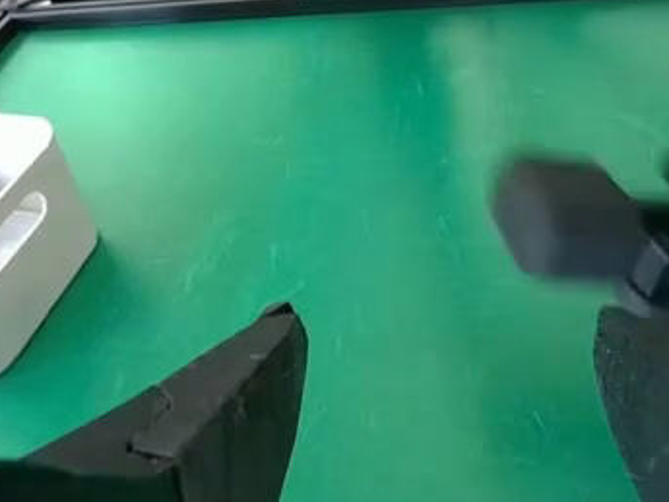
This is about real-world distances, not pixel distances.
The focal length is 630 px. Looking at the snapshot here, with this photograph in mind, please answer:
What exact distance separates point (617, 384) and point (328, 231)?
29.7cm

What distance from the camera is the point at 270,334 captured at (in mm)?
94

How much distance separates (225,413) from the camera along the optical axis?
7.2cm

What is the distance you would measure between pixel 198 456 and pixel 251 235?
333mm

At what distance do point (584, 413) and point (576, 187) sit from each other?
0.416 ft

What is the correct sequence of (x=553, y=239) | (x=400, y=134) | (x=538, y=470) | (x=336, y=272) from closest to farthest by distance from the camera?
(x=553, y=239) < (x=538, y=470) < (x=336, y=272) < (x=400, y=134)

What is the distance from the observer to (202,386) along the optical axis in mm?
77

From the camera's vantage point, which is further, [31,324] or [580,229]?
[31,324]

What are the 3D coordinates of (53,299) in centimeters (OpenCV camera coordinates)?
(-16.1, 2.8, 38.1)

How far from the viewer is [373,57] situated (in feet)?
1.64

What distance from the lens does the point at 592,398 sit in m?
0.29

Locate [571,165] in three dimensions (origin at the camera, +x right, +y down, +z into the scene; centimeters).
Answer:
(8.5, -3.1, 21.8)

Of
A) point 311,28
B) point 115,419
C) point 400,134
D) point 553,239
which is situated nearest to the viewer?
point 115,419

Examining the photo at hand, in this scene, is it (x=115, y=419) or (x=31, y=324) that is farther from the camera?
(x=31, y=324)

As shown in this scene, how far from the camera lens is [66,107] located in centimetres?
52.3

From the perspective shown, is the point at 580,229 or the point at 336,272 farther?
the point at 336,272

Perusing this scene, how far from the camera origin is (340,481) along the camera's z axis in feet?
0.94

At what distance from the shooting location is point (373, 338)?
0.33 metres

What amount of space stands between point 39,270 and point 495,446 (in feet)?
0.86

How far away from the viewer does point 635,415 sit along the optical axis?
89 mm

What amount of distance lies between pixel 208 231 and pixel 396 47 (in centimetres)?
22.3

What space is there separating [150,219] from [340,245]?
13.1 cm

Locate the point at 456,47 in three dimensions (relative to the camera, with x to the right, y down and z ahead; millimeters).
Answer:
(98, -163, 489)
